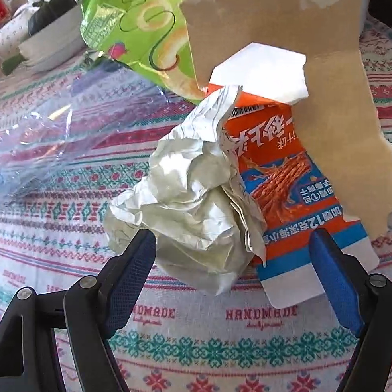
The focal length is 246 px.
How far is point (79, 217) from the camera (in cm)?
16.3
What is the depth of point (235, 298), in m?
0.12
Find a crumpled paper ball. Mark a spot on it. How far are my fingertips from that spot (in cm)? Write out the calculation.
Where the fingertips would meet: pixel (235, 235), depth ≈ 12.9 cm
Crumpled paper ball: pixel (191, 206), depth ≈ 10.4 cm
Ahead = object depth - fingertip depth = 10.4 - 12.9 = -2.5 cm
Right of the fingertips ≈ -1.9 cm
Down from the fingertips ≈ -2.0 cm
Total distance = √(ahead² + right² + down²) = √((-2.5)² + (-1.9)² + (-2.0)²) = 3.7 cm
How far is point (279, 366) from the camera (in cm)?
10.0
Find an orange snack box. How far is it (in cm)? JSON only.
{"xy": [280, 182], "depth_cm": 15.6}
